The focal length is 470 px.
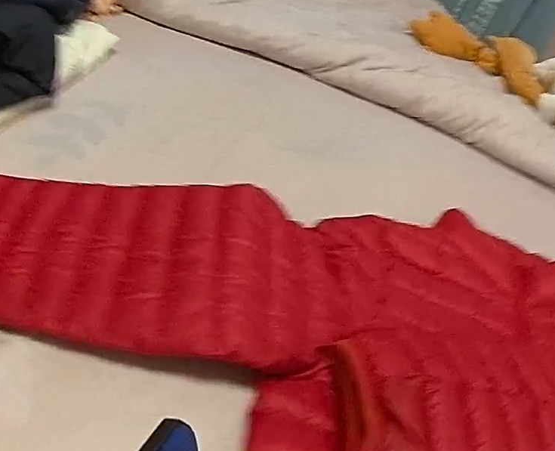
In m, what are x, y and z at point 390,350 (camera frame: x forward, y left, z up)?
(0.288, -0.072, -0.080)

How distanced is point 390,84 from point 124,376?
1.969 ft

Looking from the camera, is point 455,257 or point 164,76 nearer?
point 455,257

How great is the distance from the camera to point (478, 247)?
1.443 ft

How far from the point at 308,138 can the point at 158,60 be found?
10.24 inches

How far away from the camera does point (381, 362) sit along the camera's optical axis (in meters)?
0.28

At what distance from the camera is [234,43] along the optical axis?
0.73m

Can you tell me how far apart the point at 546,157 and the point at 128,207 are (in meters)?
0.67

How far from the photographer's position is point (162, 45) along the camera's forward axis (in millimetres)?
679

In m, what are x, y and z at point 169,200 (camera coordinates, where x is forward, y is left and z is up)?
(0.354, 0.084, 0.021)

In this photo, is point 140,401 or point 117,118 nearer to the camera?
point 140,401

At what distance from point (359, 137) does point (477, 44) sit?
0.56m

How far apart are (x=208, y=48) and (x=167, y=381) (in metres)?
0.58

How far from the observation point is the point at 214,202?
0.35 metres

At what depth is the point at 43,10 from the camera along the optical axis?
0.48 meters

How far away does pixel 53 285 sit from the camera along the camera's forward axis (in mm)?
289

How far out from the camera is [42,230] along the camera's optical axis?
322 millimetres

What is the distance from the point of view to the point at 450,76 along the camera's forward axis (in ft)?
2.46

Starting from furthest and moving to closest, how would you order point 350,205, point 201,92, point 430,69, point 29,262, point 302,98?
point 430,69, point 302,98, point 201,92, point 350,205, point 29,262

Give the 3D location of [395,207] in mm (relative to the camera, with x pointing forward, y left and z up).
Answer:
(515, -132, 22)

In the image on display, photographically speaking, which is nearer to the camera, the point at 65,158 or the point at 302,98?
the point at 65,158

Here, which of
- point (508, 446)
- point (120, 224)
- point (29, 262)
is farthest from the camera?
point (120, 224)

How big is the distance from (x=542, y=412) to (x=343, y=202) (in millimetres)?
291
